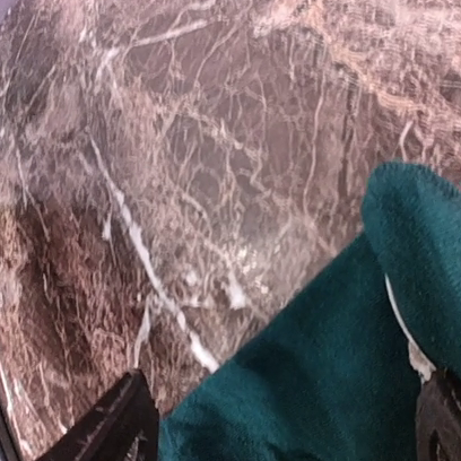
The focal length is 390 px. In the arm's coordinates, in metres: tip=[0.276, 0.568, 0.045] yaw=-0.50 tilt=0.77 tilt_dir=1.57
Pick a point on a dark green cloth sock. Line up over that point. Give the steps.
Dark green cloth sock: pixel (294, 438)
Going straight down, the gripper lands at: (325, 375)
Gap right in the picture ~ -0.010 m
Gap up in the picture ~ -0.020 m
Picture right, in the arm's axes = (cos(yaw), sin(yaw)) = (cos(-0.50), sin(-0.50)) = (0.878, -0.479)
Picture up, in the arm's axes = (-sin(yaw), cos(yaw)) = (0.479, 0.878)
Move = gap right * picture right + gap up * picture up = -0.010 * (0.878, -0.479) + (-0.020) * (0.479, 0.878) = (-0.018, -0.013) m
New position = tip + move = (0.276, 0.568) + (-0.018, -0.013) = (0.258, 0.555) m
Length of the move = sqrt((-0.018)**2 + (-0.013)**2) = 0.022 m
Lined up before the move (within 0.02 m)? 0.022 >= 0.02, so no
